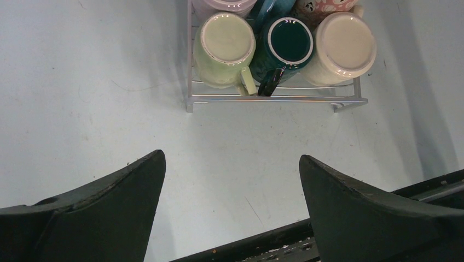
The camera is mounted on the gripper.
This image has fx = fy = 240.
How far does the TCP still need to travel forward to reach the level of the pale green cup at x=224, y=45? Answer: 8.1 inches
With 20 inches more along my pointing direction, would I still be short of the dark teal mug at x=285, y=43? True or false? Answer: false
Lateral offset direction of the dark teal mug at x=285, y=43 relative to the TCP: left or right? Answer: right
